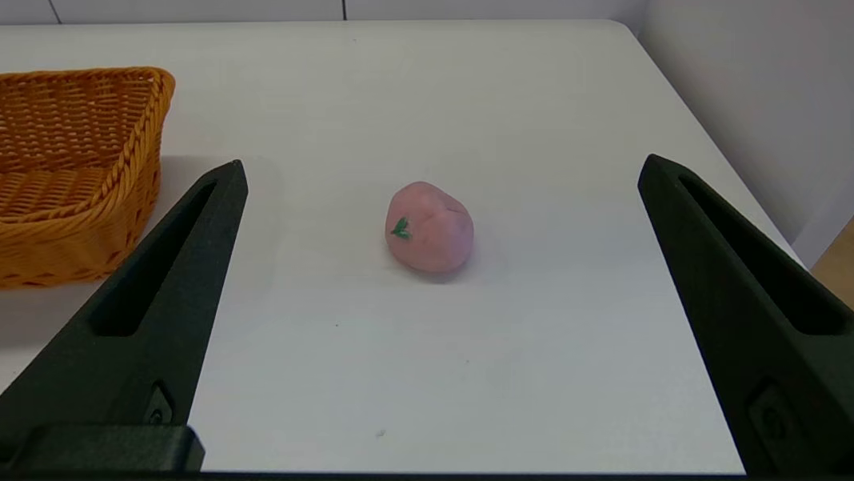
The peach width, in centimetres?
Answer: 5.9cm
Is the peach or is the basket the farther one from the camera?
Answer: The basket
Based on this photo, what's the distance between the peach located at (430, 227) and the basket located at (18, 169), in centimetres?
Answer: 34.7cm
